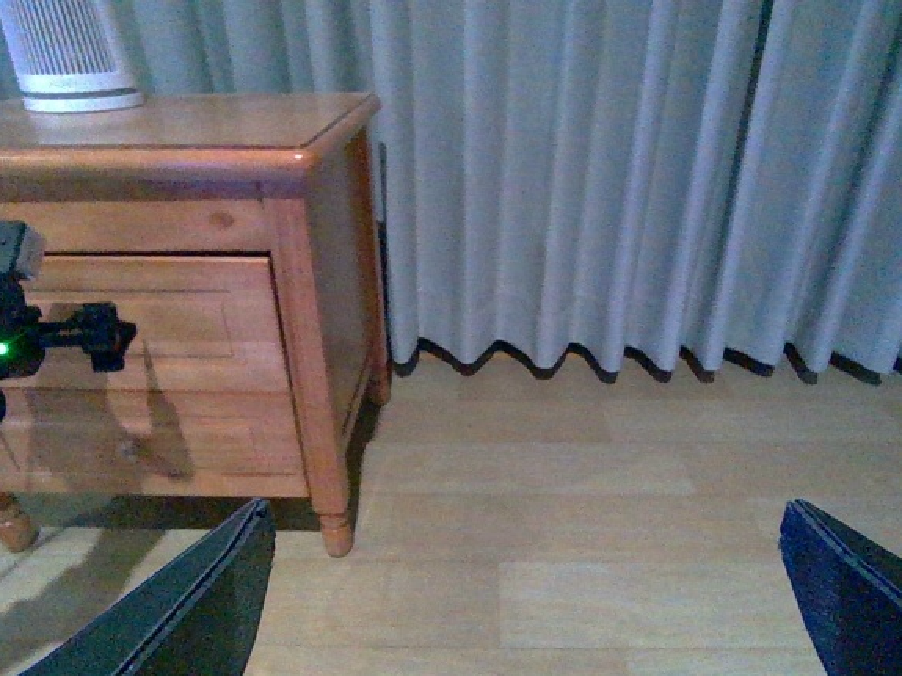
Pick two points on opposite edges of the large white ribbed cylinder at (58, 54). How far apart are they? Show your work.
True size ≈ 12.0 cm
Edge pixels: (13, 68), (121, 37)
Size in the image = √((121 - 13)² + (68 - 37)²) = 112 px
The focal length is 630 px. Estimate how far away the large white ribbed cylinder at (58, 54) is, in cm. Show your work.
Distance from the camera = focal length × true size / size in the image = 630 × 12.0 / 112 = 67.5 cm
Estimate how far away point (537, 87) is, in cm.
93.8
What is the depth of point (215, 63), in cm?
93.7
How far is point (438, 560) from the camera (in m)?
0.80
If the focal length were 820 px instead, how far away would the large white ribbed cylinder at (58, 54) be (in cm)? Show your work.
Distance from the camera = focal length × true size / size in the image = 820 × 12.0 / 112 = 87.9 cm
